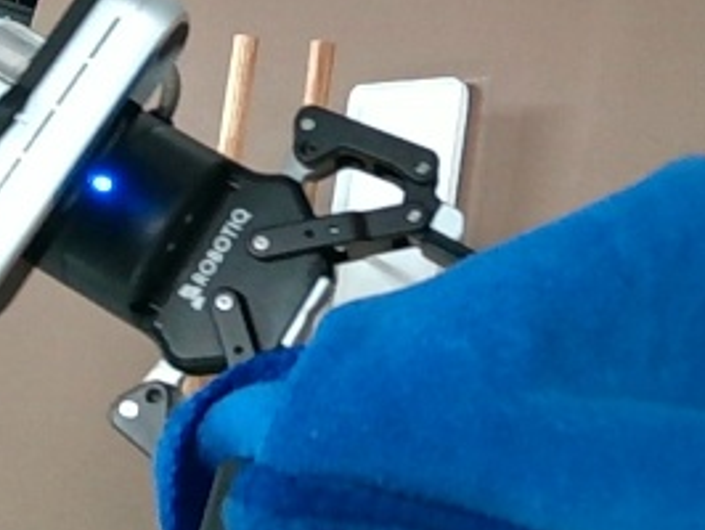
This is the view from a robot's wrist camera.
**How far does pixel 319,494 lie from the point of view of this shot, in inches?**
5.2 inches

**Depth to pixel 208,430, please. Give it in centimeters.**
14.5 centimeters

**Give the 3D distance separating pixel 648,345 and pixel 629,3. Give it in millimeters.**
481 millimeters

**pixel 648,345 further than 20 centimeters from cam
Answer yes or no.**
no

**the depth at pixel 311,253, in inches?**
13.6 inches

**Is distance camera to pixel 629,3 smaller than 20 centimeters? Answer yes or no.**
no

